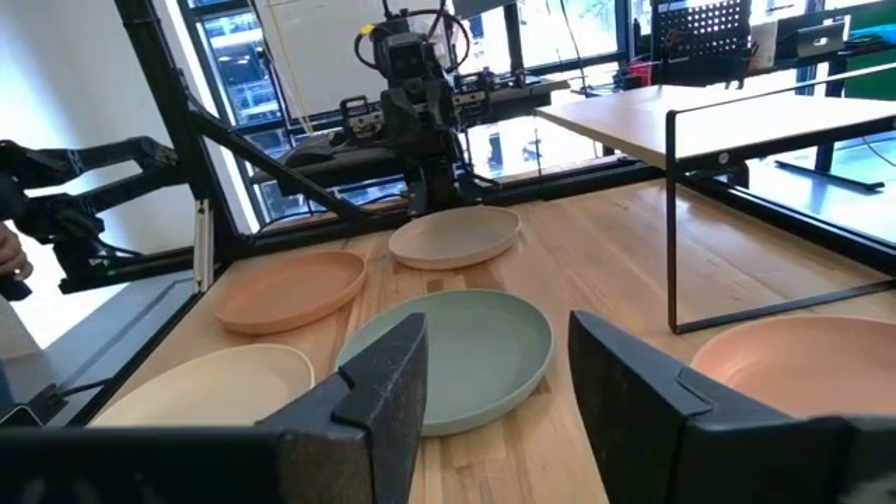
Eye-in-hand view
The gripper backs away from the terracotta plate at pixel (809, 364) by moving to the left.
Left/right direction to push the terracotta plate at pixel (809, 364) to the pale blue-green plate at pixel (490, 335): left.
The vertical direction in the image that takes the gripper away from the terracotta plate at pixel (809, 364) is up.
